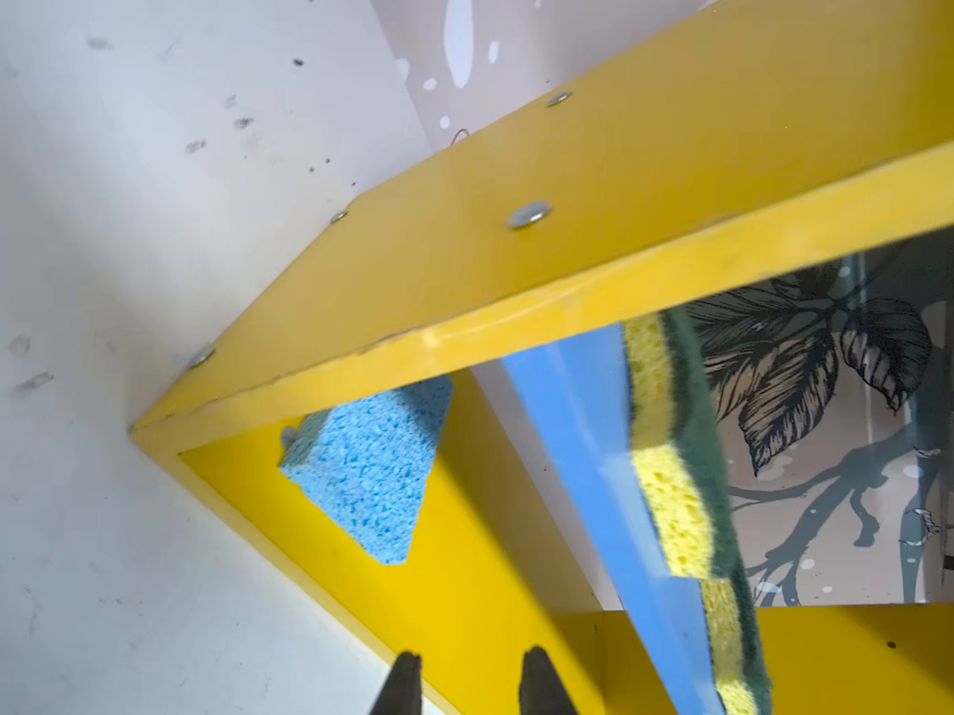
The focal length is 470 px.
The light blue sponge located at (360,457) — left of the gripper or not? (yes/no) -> Yes.
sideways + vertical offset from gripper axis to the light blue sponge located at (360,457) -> Shift 1.9 inches to the left and 1.1 inches down.
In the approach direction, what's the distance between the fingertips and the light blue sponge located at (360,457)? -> About 4.7 inches along the axis.
